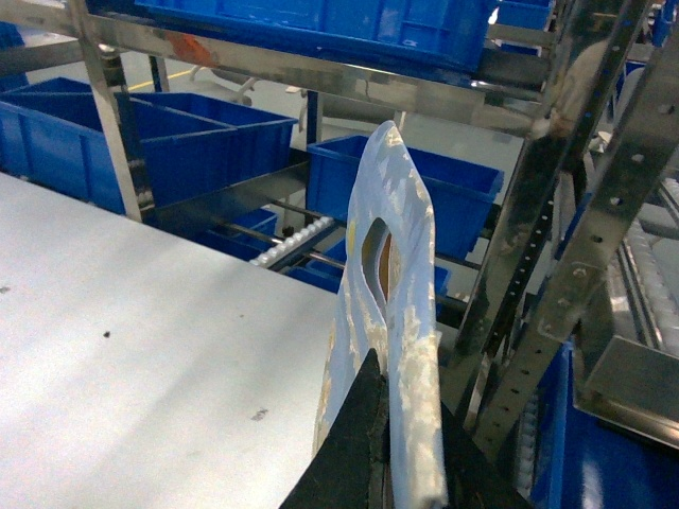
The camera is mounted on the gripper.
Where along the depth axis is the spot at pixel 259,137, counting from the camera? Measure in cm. Approximately 119.7 centimeters.
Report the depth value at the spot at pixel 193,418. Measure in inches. It's roughly 19.4 inches from the lens.
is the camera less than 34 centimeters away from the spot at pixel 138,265 no
